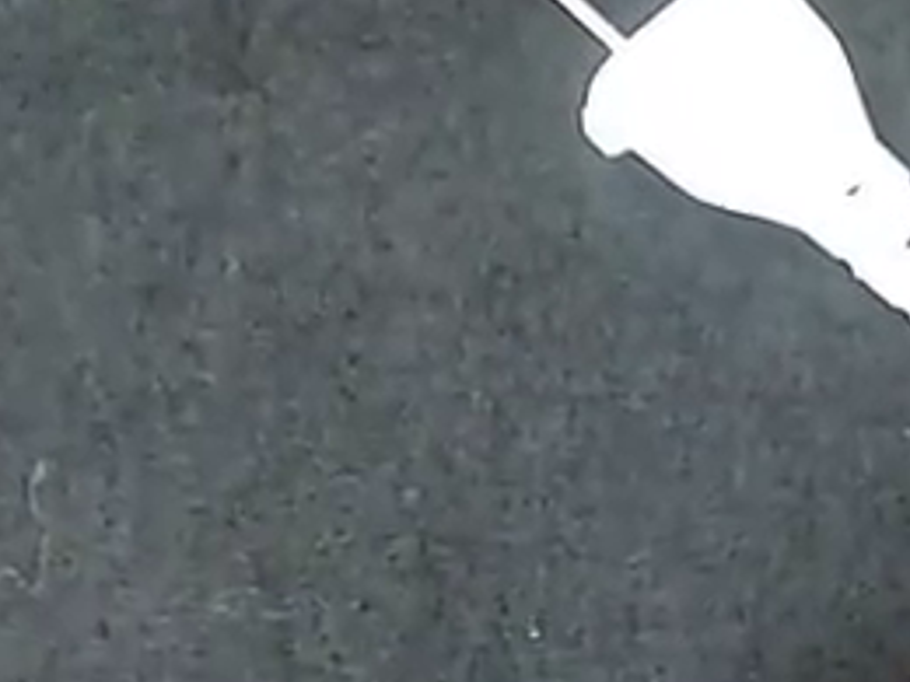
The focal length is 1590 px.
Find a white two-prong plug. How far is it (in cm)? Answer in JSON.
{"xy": [733, 89], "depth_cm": 15.6}
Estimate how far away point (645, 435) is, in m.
0.154
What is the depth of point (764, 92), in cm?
15.5
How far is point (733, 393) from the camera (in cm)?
15.3
